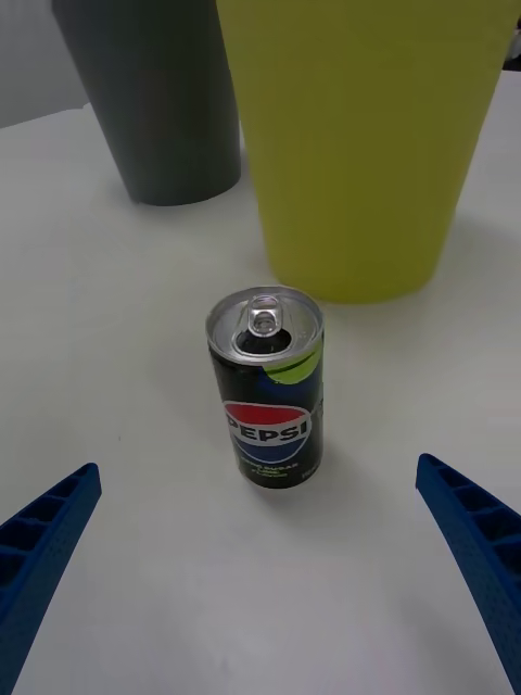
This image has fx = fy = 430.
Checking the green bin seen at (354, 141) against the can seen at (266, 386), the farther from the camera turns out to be the green bin.
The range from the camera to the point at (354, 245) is 31.2 cm.
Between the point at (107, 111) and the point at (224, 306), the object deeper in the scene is the point at (107, 111).
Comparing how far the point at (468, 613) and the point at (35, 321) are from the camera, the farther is the point at (35, 321).
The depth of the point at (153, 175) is 50.4 cm.
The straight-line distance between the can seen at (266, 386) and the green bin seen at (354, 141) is 16.9 cm.
